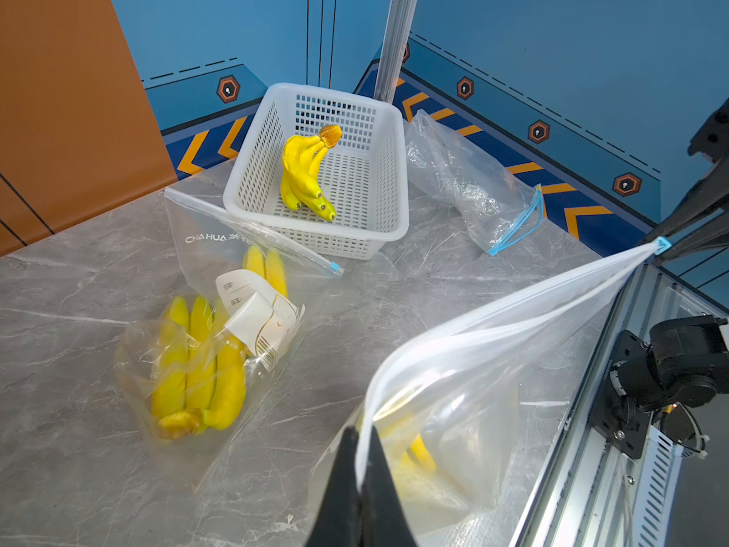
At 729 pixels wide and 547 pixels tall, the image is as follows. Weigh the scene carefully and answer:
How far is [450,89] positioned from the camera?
0.755 metres

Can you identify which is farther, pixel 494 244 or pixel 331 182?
pixel 331 182

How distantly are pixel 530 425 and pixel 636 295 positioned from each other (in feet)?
1.253

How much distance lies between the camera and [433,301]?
0.515 metres

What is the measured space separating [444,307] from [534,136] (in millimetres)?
453

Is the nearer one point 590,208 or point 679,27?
point 679,27

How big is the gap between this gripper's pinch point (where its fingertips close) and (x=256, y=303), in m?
0.235

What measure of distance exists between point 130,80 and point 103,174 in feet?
0.477

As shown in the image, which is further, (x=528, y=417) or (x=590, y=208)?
(x=590, y=208)

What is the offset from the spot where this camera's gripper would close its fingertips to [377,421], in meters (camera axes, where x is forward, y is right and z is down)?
(0.000, 0.005, -0.006)

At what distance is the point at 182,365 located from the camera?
295mm

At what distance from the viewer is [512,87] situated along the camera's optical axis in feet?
2.182

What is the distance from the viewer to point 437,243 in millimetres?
588

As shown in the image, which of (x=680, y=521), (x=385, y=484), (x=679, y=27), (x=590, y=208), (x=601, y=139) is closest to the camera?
(x=385, y=484)

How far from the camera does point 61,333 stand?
1.272 feet

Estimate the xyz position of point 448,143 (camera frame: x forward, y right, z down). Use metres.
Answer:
(0.572, 0.157, -0.227)

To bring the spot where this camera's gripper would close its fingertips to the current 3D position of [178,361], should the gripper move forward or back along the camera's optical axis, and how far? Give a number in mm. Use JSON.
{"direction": "forward", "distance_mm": 202}

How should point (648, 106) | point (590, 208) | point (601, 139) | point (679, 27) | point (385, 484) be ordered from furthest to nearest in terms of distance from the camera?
point (590, 208)
point (601, 139)
point (648, 106)
point (679, 27)
point (385, 484)

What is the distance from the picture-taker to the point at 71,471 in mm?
320

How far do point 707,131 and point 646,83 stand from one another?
45.0 centimetres

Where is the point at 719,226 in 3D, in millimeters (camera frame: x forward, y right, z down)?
(183, 211, -26)

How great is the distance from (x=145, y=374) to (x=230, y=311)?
0.090 metres

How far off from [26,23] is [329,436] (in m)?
0.563

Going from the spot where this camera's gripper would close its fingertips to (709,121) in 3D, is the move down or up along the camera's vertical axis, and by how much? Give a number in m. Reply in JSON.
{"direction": "up", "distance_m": 0.147}

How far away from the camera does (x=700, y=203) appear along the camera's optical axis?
190 millimetres

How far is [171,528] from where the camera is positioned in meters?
0.311

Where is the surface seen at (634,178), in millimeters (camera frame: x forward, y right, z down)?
(601, 529, -175)
